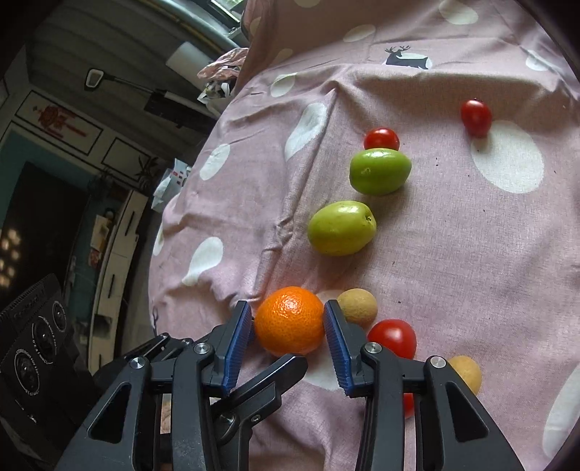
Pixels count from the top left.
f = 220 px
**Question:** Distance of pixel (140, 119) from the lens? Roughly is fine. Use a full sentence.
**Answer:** In this image, the depth of pixel (140, 119) is roughly 1350 mm.

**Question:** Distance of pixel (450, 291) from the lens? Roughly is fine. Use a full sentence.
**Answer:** In this image, the depth of pixel (450, 291) is roughly 102 mm.

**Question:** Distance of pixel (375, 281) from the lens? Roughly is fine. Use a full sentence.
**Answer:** In this image, the depth of pixel (375, 281) is roughly 131 mm.

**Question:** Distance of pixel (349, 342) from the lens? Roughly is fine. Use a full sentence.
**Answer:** In this image, the depth of pixel (349, 342) is roughly 82 mm.

